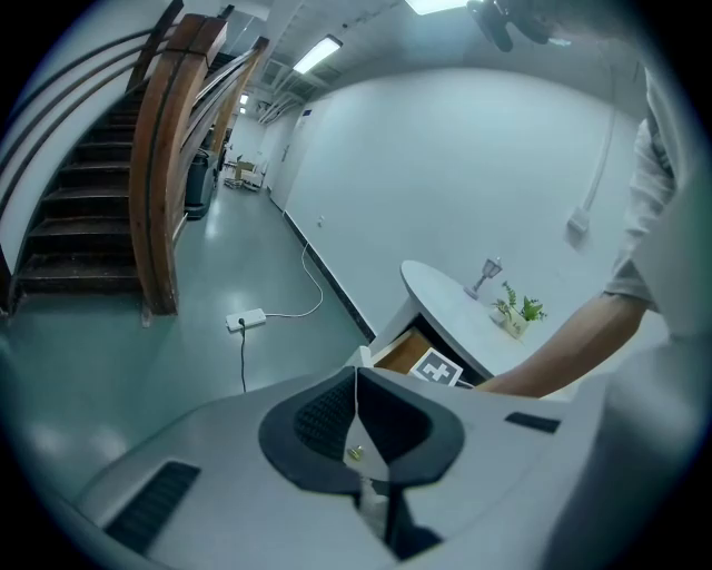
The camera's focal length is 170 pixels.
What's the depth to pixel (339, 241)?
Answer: 150.3 centimeters
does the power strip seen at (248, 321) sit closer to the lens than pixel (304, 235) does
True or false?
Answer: true
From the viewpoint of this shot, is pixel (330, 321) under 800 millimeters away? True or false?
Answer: false
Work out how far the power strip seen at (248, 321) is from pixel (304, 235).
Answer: 141.0 centimeters
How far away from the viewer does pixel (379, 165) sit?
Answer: 114.4 centimeters
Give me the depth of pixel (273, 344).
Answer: 86.4 centimeters
